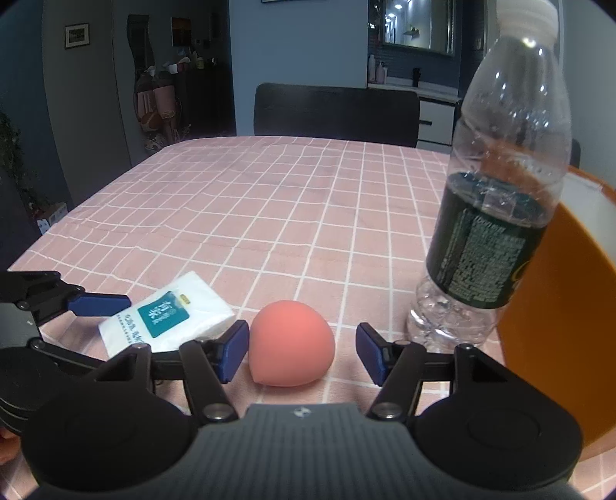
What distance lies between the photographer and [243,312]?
212mm

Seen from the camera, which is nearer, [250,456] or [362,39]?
[250,456]

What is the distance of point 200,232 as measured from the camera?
0.303m

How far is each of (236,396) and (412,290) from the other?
0.523 feet

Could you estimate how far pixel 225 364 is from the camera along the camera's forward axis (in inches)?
3.97

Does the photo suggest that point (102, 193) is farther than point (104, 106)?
No

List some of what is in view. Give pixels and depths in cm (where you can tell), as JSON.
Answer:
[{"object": "pack", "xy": [165, 317], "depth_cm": 18.1}, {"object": "clear plastic water bottle", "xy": [497, 200]}, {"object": "orange box", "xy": [558, 307]}, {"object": "pink egg-shaped sponge", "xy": [290, 344], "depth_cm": 12.6}]

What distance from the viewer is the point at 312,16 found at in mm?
1339

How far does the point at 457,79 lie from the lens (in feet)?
5.969

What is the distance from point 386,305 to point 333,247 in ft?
0.282

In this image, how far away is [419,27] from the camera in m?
1.618

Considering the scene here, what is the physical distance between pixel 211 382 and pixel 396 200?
0.343m

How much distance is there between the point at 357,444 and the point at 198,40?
4.099m

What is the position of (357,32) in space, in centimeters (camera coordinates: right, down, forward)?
(31.9, -141.4, 136.8)

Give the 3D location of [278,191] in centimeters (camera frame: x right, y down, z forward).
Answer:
(-3.8, -9.2, 38.1)

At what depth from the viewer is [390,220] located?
1.054 ft

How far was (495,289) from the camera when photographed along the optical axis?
127 millimetres

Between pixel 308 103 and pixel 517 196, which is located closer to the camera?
pixel 517 196
